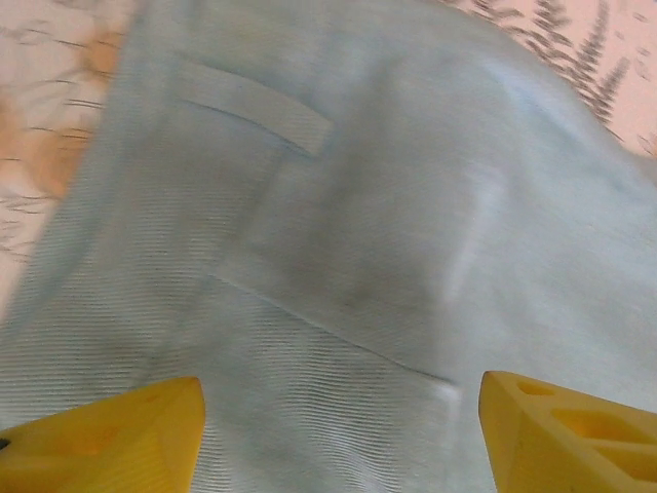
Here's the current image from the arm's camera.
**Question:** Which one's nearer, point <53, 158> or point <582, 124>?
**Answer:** point <53, 158>

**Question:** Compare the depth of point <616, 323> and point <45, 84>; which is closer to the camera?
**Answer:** point <45, 84>

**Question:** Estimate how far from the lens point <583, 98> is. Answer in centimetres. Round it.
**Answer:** about 18 cm

